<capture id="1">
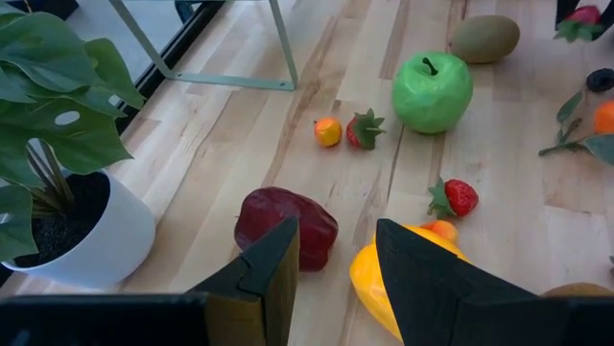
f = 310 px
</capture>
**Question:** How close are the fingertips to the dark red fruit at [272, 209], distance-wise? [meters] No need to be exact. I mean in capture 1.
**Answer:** The Euclidean distance from the gripper fingertips to the dark red fruit at [272, 209] is 0.14 metres.

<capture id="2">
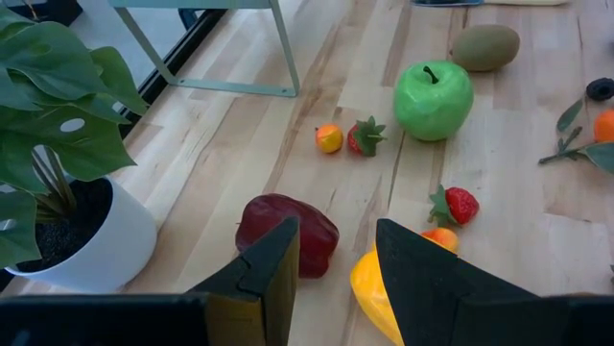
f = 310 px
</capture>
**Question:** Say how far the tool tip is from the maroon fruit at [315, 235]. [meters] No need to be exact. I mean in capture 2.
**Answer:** The Euclidean distance from the gripper fingertips to the maroon fruit at [315, 235] is 0.14 metres.

